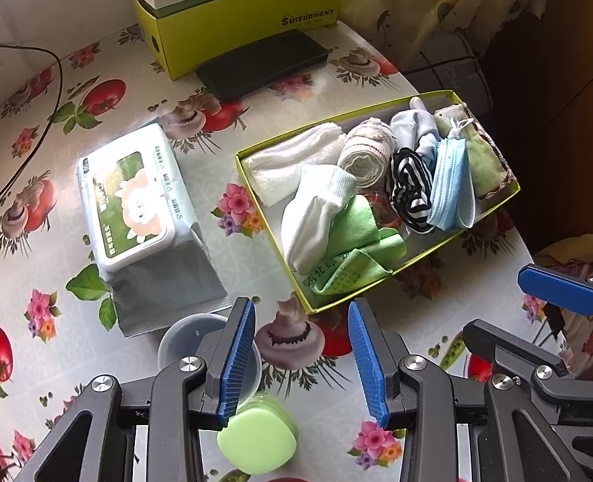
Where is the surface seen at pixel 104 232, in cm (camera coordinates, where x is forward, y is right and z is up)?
(18.8, -14.1, 0.5)

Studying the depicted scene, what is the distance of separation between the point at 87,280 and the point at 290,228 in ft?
0.677

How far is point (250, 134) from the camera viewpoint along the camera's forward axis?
30.0 centimetres

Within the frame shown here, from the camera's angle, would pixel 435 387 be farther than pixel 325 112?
No

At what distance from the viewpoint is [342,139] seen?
272mm

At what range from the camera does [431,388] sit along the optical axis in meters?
0.068

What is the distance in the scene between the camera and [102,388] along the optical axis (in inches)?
2.51

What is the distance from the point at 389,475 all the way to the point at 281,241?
248mm

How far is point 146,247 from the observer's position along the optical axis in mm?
188

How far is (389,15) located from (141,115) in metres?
0.442

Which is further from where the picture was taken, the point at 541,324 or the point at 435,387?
the point at 541,324

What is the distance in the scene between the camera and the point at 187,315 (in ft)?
0.709

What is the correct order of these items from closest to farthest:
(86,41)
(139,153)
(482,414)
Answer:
(482,414) → (139,153) → (86,41)

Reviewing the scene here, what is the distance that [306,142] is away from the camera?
0.264m

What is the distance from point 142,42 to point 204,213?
325 mm

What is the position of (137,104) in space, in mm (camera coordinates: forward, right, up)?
(302, -197, 165)

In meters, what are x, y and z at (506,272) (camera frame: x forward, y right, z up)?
(0.282, 0.240, -0.039)

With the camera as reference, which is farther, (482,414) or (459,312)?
(459,312)

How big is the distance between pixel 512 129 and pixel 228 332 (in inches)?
42.66

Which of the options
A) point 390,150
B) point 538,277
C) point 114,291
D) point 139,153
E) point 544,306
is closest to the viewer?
point 538,277

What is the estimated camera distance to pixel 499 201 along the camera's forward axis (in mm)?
277

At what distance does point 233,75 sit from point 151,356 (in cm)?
31.6

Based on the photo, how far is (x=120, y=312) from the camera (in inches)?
7.86
